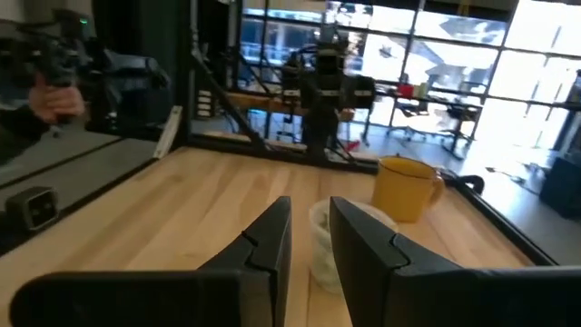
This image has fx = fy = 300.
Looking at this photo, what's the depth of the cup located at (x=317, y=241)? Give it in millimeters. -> around 343 millimeters
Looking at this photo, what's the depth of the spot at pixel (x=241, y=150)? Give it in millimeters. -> around 785 millimeters
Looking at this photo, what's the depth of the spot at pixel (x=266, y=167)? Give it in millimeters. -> around 724 millimeters
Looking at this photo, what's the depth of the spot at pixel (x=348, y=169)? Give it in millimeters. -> around 766 millimeters
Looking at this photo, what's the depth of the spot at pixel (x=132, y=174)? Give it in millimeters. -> around 591 millimeters
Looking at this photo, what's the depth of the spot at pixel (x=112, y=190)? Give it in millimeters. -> around 520 millimeters
